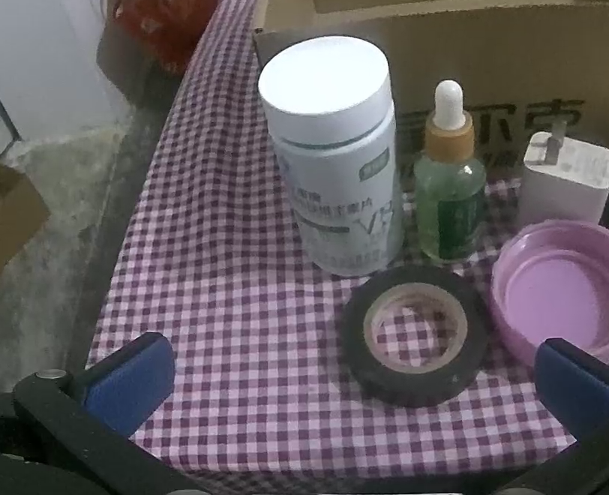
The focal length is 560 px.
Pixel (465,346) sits 0.230 m from the camera.
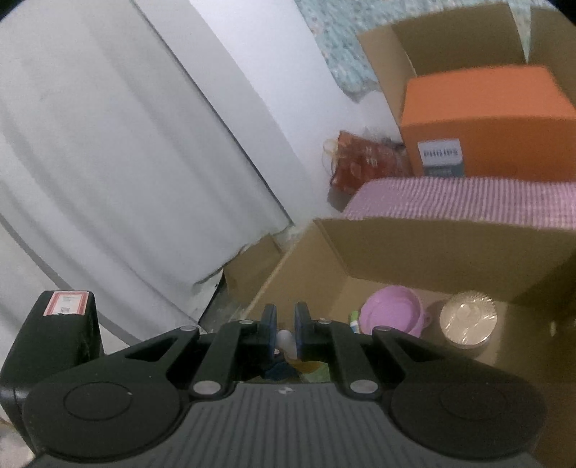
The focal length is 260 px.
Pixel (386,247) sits 0.271 m from the camera.
